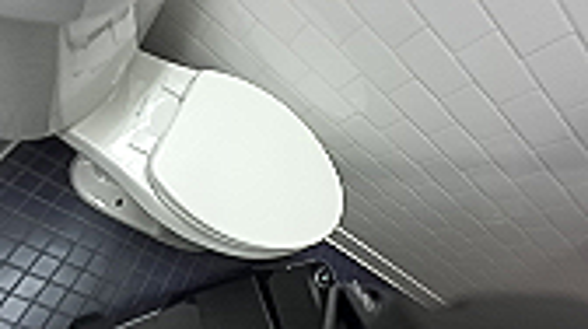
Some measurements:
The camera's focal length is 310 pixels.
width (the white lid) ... 0.414 metres
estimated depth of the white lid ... 0.631 metres
